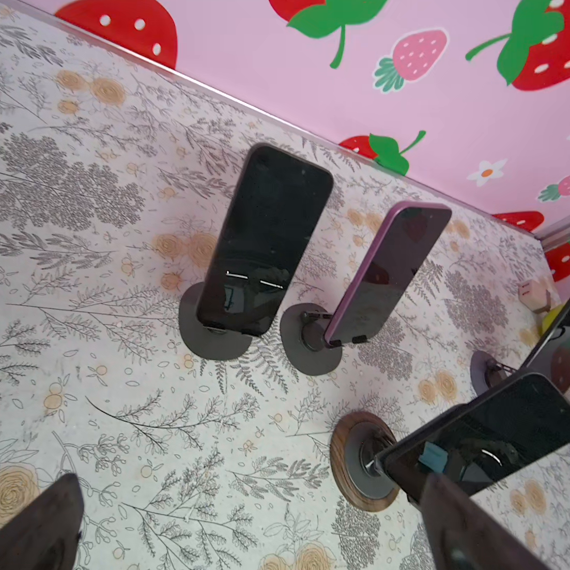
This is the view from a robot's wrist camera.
Pushing the dark phone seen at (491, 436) leftward: does that bring it nearer the image centre? yes
Would rotating the camera to the right push the dark phone further from the centre of view? no
